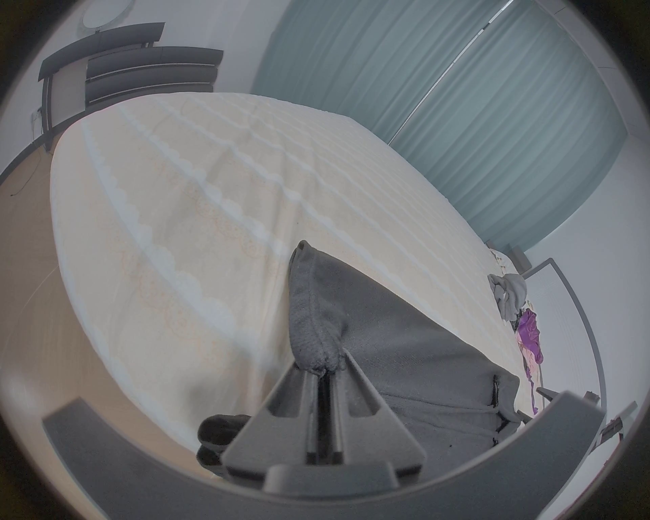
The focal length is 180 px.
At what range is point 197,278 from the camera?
106 millimetres

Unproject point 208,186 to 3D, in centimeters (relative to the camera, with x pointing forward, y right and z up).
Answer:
(14.9, -11.6, 7.4)

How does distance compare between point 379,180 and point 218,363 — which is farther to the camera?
point 379,180

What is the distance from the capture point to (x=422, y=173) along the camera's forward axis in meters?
1.270

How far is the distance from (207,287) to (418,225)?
40.3 centimetres

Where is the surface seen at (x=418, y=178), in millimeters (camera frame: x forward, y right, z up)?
(826, 514, 440)

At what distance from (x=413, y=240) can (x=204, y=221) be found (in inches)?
12.57

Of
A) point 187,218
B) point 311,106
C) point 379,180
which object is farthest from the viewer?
point 311,106

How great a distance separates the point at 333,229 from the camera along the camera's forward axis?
207mm

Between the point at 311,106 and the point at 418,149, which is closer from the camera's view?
the point at 418,149

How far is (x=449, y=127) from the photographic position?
963mm

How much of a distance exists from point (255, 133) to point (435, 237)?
44.8 centimetres

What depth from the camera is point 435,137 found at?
41.83 inches

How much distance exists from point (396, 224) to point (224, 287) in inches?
11.48

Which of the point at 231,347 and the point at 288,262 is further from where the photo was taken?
the point at 288,262

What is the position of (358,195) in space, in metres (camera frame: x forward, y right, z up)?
(0.289, 0.059, 0.110)

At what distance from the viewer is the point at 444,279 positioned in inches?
11.44

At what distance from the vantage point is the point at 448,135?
1007 mm

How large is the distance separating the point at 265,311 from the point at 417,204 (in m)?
0.509

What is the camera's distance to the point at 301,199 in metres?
0.207

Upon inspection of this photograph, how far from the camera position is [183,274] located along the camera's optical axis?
0.102 metres

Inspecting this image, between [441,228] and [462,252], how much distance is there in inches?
4.54

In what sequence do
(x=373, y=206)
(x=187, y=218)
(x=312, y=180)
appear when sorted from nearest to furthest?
1. (x=187, y=218)
2. (x=312, y=180)
3. (x=373, y=206)
